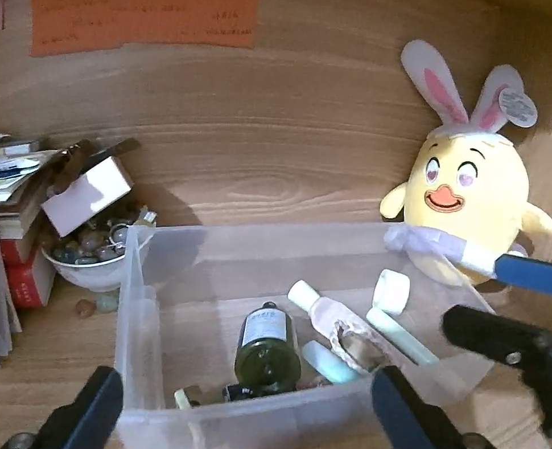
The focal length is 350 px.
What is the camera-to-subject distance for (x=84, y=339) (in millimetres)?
242

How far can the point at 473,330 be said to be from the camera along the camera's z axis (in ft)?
0.41

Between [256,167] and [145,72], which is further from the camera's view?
[256,167]

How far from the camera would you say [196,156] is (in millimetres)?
346

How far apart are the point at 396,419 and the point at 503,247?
30.0 cm

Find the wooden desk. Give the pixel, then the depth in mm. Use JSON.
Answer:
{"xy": [248, 182], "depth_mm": 378}

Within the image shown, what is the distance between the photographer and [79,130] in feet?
0.95

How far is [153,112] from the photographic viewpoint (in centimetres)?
31.0

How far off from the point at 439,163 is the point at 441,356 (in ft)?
0.65

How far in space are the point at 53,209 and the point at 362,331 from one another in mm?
272

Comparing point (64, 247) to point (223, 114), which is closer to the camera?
point (64, 247)

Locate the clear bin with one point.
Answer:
(157,318)

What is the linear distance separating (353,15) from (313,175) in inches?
7.51

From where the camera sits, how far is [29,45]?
0.760 ft

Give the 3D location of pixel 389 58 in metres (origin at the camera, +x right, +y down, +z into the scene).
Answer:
(0.130, -0.191, 0.352)

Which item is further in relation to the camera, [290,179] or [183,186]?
[290,179]

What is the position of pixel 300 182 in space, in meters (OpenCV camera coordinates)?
(0.028, -0.048, 0.399)

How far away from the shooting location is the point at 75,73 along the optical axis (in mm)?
264

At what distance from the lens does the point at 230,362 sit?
9.80 inches
